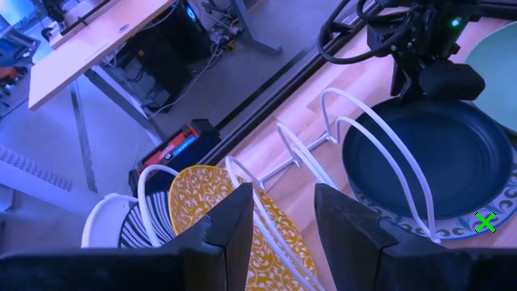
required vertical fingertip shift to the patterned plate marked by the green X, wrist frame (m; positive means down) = +0.12
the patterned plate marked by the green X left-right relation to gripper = right
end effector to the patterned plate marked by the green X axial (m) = 0.15
